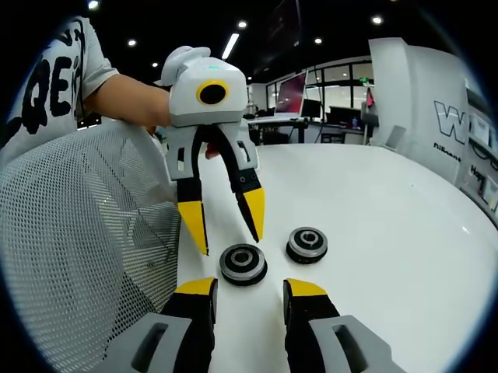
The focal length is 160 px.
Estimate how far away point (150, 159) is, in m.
0.252
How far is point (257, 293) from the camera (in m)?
0.128
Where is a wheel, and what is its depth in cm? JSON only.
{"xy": [243, 265], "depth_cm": 13.5}
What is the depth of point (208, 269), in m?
0.153
